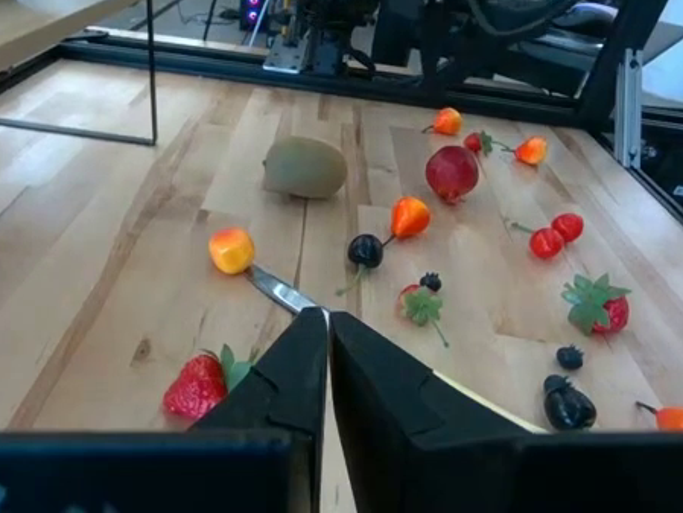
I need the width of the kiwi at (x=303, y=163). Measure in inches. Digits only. 2.8
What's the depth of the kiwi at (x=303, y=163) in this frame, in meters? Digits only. 0.416
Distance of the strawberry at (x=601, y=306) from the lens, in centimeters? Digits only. 32.2
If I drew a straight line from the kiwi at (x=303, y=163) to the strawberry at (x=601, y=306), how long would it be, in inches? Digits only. 9.5
